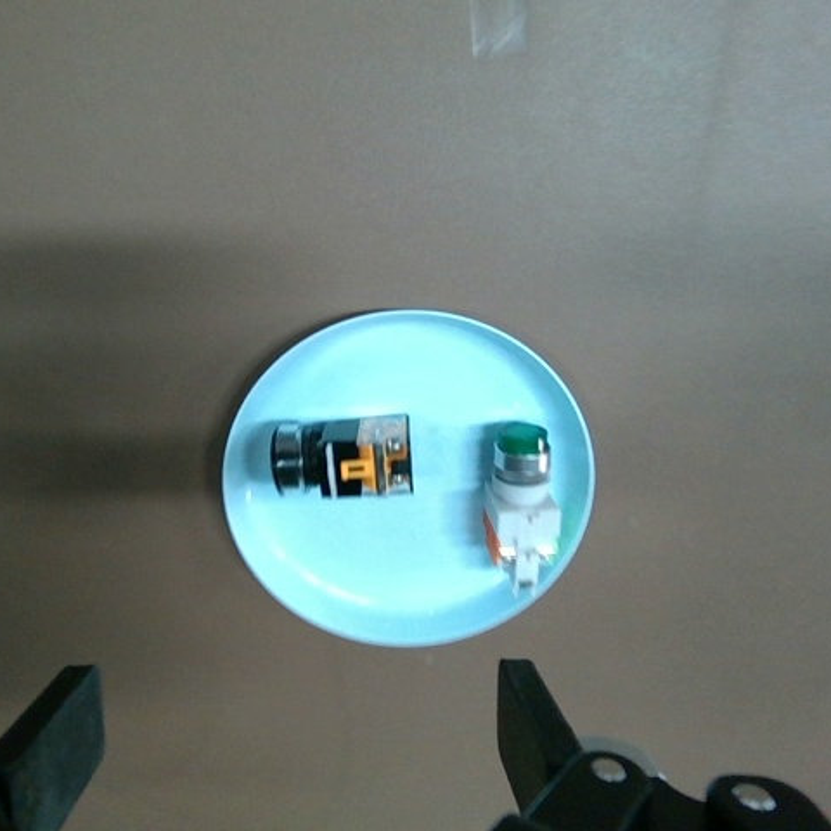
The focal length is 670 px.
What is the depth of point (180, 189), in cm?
30.6
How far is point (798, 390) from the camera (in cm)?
33.1
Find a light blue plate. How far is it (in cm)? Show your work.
Position in the image: (381, 570)
Edges: (224, 478), (592, 478)
Span in pixels = 592 - 224 = 368 px
True span: about 18.5 cm
Depth = focal length * true span / span in pixels = 670 * 18.5 / 368 = 33.7 cm
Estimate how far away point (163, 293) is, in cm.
32.3
